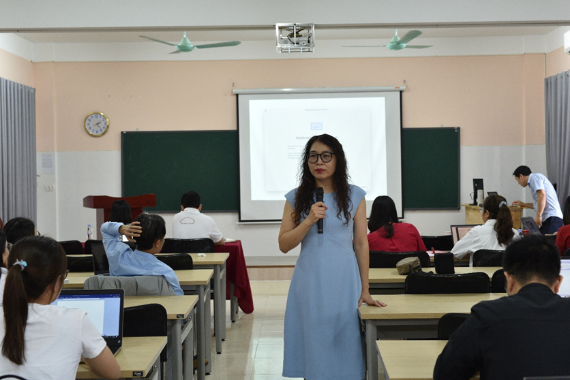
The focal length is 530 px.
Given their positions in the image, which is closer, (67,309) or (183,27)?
(67,309)

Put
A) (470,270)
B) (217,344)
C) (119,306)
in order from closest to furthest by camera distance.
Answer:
(119,306) < (470,270) < (217,344)

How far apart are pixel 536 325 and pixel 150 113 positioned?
23.2 feet

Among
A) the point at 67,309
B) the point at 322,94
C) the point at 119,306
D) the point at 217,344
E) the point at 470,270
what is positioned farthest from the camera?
the point at 322,94

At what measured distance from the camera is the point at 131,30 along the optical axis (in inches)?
178

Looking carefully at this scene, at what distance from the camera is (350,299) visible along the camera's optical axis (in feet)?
7.64

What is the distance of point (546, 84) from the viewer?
7621mm

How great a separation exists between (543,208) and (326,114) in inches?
124

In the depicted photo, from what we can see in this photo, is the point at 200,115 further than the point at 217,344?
Yes

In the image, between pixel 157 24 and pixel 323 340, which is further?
pixel 157 24

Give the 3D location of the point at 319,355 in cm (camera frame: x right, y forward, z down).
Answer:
(15, 229, 71)

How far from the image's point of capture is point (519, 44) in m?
7.71

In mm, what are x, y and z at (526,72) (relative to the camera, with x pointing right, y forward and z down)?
(3509, 7719, -1712)

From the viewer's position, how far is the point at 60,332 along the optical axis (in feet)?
5.05

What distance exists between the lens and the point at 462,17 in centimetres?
439

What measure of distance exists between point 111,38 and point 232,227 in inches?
126

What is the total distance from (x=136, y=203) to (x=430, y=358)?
468cm

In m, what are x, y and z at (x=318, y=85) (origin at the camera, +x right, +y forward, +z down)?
(0.49, 7.75, -1.53)

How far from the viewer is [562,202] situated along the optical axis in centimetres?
735

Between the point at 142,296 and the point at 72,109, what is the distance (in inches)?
225

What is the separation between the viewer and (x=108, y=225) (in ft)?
9.82

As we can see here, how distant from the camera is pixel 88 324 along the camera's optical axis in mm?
1595

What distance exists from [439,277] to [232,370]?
1.82 metres
